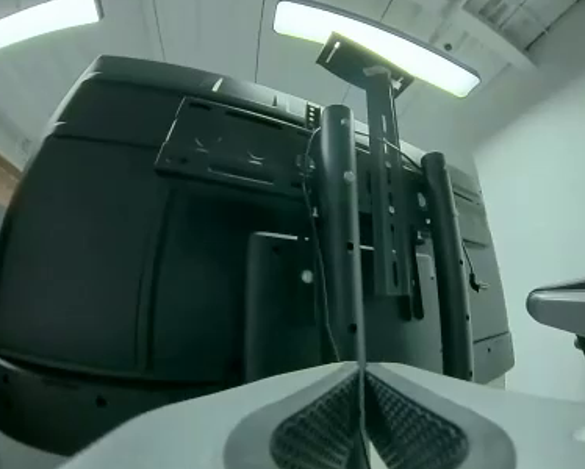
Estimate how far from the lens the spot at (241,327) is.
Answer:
The z-distance from the camera to the spot at (241,327) is 29.8 cm.
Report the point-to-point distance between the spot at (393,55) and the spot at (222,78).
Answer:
A straight line from the spot at (393,55) to the spot at (222,78) would be 101.5 cm long.
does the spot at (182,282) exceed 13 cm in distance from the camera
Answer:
yep
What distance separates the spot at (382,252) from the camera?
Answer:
The z-distance from the camera to the spot at (382,252) is 31.9 cm.
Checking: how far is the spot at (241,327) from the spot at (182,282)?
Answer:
Measured point to point, the spot at (241,327) and the spot at (182,282) are 9.5 cm apart.
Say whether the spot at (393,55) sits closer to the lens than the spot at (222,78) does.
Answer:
nope
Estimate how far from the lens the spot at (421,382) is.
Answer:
From the viewpoint of this photo, the spot at (421,382) is 7.0 cm away.
